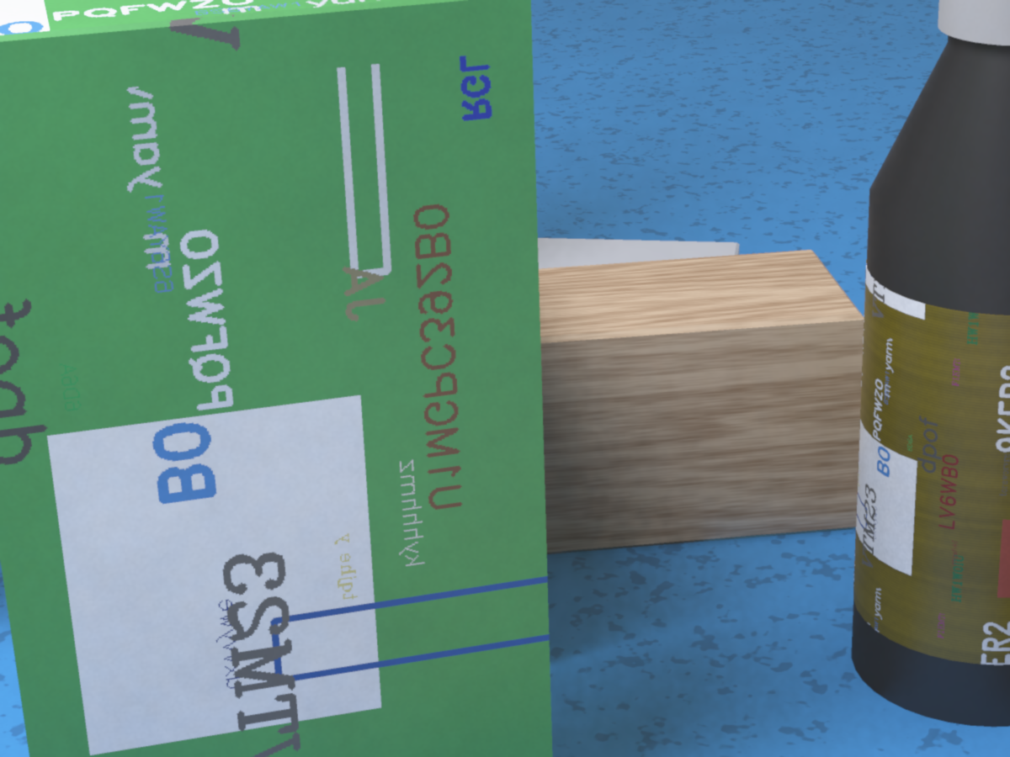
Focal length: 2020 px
[request] Report the depth value at the point at 752,166. Answer in millimeters. Just the number.
[reply] 782
[request] How far is the block at 698,400 away from the point at 395,545, in millimeters? Just the number.
[reply] 155
[request] Find the distance between the point at 657,289 and the camera. Answer in millimeters. Just the number.
[reply] 499
[request] Which lies at a shorter distance from the camera: the block at 698,400 or the point at 395,545?
[reply] point at 395,545
